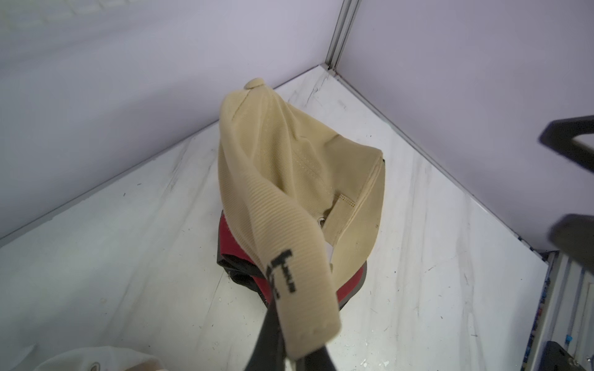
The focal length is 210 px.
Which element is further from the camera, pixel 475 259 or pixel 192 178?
pixel 475 259

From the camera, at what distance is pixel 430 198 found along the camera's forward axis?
48.1cm

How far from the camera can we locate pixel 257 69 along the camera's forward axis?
46.8 cm

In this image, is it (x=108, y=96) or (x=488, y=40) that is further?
(x=488, y=40)

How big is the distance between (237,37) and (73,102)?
264 millimetres

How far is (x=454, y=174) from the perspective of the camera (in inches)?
22.36

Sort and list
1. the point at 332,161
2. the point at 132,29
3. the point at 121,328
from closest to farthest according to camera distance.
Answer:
1. the point at 332,161
2. the point at 132,29
3. the point at 121,328

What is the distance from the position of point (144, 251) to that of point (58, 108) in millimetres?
218

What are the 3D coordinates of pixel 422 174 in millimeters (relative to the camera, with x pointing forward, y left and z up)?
(506, -317, 20)

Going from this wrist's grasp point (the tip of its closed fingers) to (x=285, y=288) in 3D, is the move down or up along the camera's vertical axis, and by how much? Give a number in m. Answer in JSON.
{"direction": "up", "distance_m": 0.020}

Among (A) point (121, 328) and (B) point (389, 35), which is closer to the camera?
(A) point (121, 328)

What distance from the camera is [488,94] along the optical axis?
0.432 m

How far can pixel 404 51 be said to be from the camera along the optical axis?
503 mm

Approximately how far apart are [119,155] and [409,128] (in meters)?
0.691

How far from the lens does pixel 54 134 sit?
288 mm

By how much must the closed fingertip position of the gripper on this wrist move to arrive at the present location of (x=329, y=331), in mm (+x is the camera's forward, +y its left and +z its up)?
(-34, -11, 10)

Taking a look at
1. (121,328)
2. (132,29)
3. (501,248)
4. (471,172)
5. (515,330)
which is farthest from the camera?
(471,172)

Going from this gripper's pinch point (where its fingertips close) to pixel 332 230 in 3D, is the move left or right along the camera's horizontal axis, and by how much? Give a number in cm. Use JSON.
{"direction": "right", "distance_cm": 3.8}

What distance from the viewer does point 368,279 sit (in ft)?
1.251

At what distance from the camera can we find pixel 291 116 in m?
0.181

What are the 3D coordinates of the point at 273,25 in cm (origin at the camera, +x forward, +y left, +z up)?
(41.5, 3.8, 29.5)

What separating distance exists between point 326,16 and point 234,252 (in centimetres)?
55.4

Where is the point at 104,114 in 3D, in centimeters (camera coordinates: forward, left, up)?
(31.5, 28.4, 9.7)

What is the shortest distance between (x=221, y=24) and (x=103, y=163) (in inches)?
12.02

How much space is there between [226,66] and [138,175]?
25.8 cm

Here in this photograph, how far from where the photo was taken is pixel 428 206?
470mm

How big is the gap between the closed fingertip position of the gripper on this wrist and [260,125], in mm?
111
